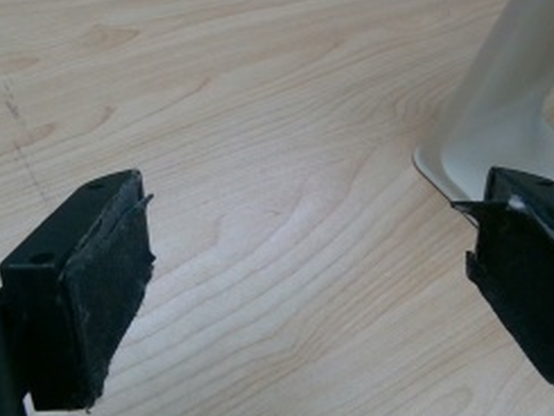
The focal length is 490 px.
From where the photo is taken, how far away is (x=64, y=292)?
74 millimetres

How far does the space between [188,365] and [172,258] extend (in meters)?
0.051

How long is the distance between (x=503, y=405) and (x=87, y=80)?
27.9 cm

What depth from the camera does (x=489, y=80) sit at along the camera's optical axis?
0.842 ft

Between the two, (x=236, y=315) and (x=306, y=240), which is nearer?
(x=236, y=315)

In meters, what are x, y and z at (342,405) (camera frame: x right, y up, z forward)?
(0.027, -0.082, 0.201)

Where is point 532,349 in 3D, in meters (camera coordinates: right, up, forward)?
(0.047, -0.026, 0.089)

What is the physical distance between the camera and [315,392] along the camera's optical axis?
0.664 feet

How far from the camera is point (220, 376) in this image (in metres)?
0.200

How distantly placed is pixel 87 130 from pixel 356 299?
0.169m

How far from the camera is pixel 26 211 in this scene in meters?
0.232

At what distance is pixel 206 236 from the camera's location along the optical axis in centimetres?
24.0

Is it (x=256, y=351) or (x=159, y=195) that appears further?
(x=159, y=195)

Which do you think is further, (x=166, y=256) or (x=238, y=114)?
(x=238, y=114)

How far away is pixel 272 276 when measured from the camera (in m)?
0.233

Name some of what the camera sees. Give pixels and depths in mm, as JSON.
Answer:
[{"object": "cream plastic cup dispenser stand", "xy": [525, 123], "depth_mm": 305}]

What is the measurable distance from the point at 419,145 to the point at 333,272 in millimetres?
109

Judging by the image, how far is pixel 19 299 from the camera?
2.91 inches
